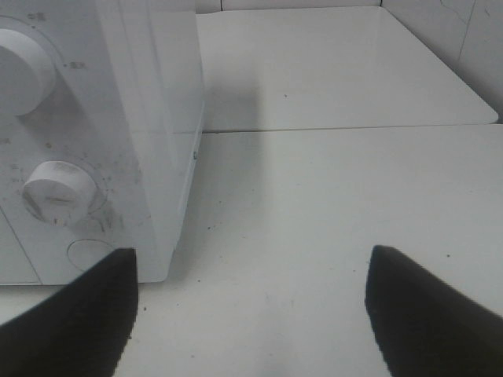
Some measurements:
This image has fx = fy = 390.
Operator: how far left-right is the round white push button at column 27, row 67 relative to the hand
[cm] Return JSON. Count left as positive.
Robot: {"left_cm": 10}
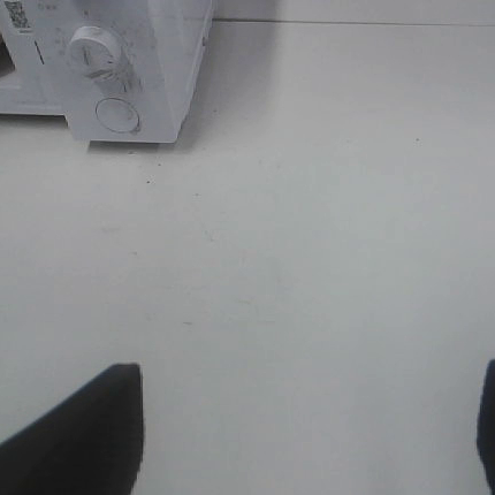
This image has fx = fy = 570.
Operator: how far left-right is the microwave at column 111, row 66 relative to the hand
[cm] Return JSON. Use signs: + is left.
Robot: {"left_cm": 15}
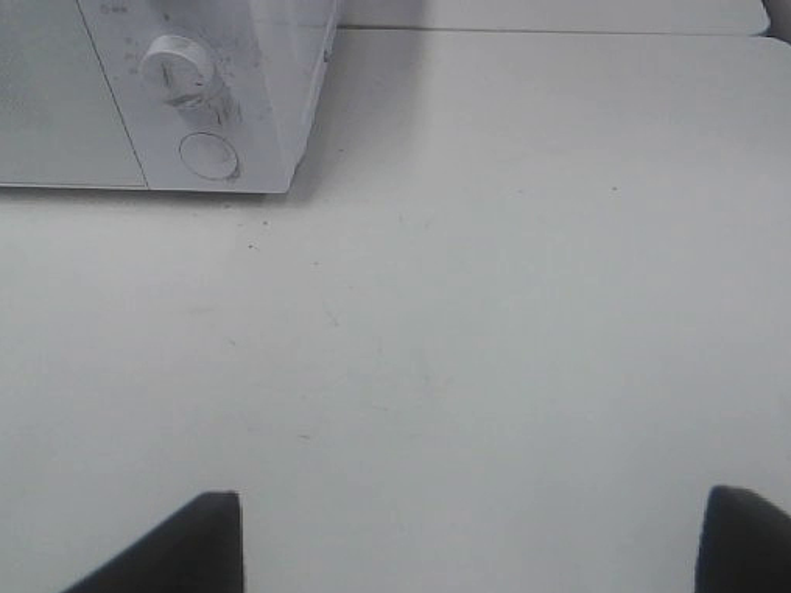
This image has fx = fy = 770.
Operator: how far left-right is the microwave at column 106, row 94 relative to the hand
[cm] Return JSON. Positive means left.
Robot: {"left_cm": 21}
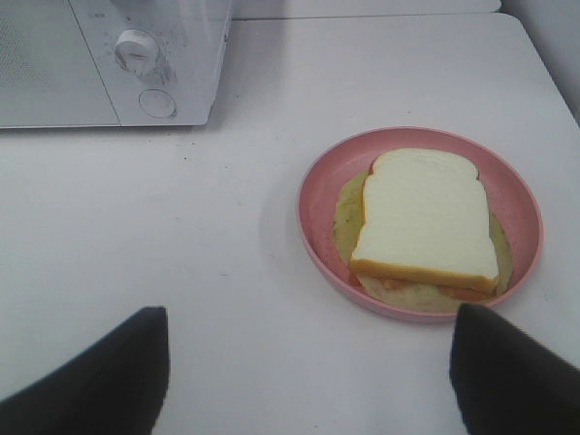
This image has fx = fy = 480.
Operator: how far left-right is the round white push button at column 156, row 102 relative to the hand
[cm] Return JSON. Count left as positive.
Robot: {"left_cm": 15}
